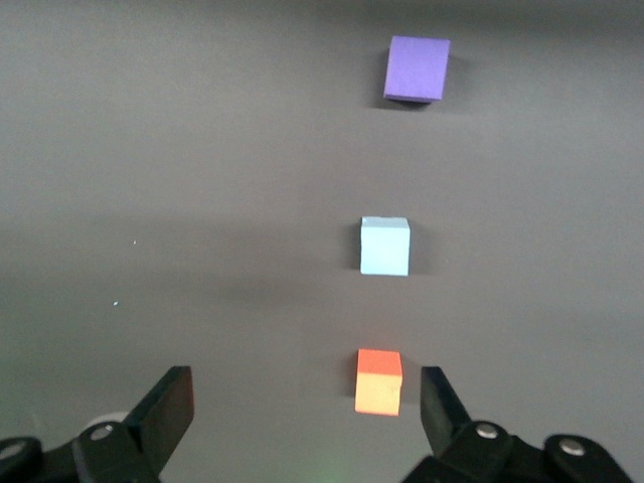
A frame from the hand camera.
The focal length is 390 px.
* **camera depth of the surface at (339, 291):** 56.5 centimetres.
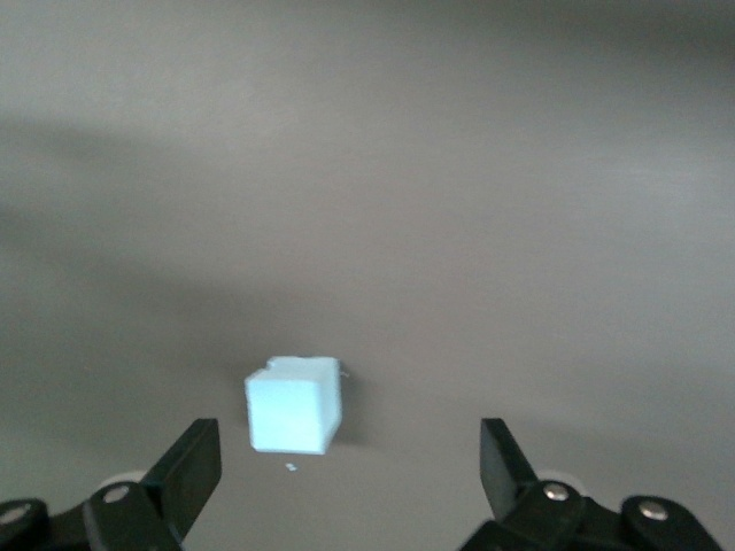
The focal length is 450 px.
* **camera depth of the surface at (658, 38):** 33.6 centimetres.
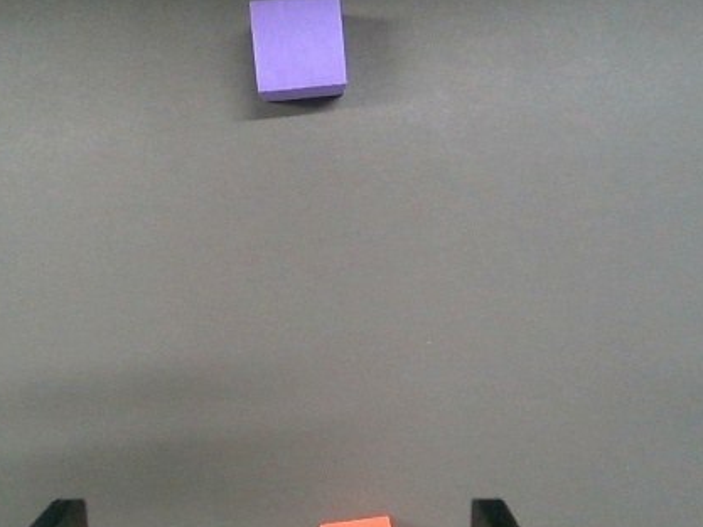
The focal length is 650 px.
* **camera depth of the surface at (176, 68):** 50.1 centimetres.
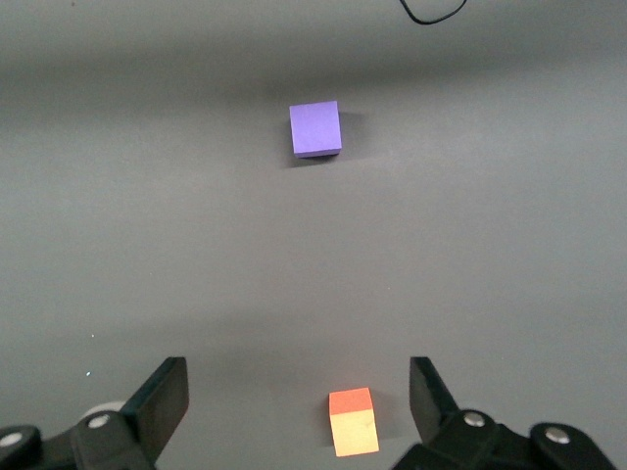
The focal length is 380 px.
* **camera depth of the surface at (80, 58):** 54.0 centimetres.
